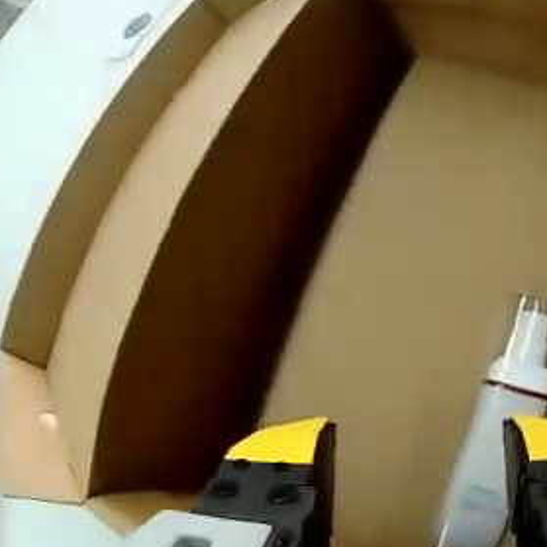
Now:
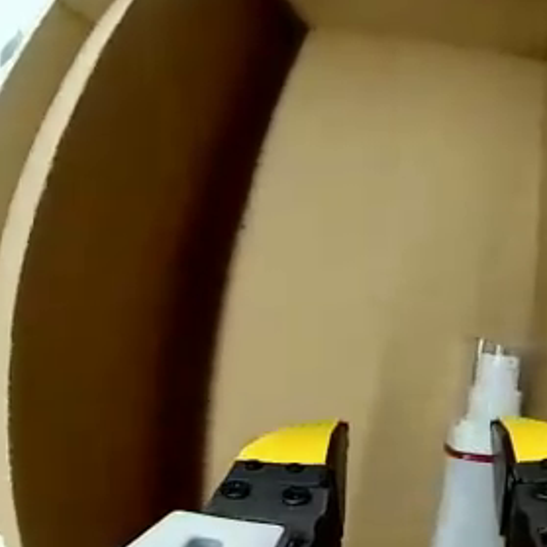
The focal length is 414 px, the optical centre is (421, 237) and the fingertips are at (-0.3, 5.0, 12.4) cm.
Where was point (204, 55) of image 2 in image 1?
[337, 65]
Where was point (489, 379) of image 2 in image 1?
[525, 331]
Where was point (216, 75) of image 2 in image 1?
[342, 82]
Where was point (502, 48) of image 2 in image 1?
out of view
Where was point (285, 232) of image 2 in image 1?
[378, 212]
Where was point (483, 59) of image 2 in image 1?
out of view
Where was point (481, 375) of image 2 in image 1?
[519, 326]
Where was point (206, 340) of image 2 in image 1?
[297, 289]
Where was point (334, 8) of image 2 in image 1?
[437, 42]
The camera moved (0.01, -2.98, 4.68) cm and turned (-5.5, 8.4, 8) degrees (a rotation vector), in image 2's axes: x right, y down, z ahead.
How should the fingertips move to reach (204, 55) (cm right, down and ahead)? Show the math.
Match in image 1: (337, 65)
Lens distortion: too large to triangulate
Depth: about 13.8 cm
Right of the camera: about -8.7 cm
Down from the camera: about -7.3 cm
From the fingertips = (right, down, depth) - fingertips = (-8.7, -7.3, 13.8) - (-0.3, 5.0, 12.4) = (-8.4, -12.3, 1.4) cm
Is that point where the fingertips would close? no
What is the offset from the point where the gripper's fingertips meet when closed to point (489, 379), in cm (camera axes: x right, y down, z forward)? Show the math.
Match in image 1: (525, 331)
Lens distortion: small
Without the rotation = (525, 331) rotated by (5.5, -8.4, -8) degrees = (470, 278)
Disparity in y = 278 - 379 = -101 px
Pixels from centre = 278 - 237 = 41 px
Depth = (focal length * move down - pixels from centre * move ahead) / disparity = (414 * (-2.98) - 41 * 4.68) / (-101) = (-1233.72 - 191.88) / (-101) = -1425.6 / (-101) = 14.1 cm
Right of the camera: about 2.4 cm
Down from the camera: about 5.1 cm
From the fingertips = (right, down, depth) - fingertips = (2.4, 5.1, 14.1) - (-0.3, 5.0, 12.4) = (2.7, 0.1, 1.7) cm
Is that point where the fingertips would close? no
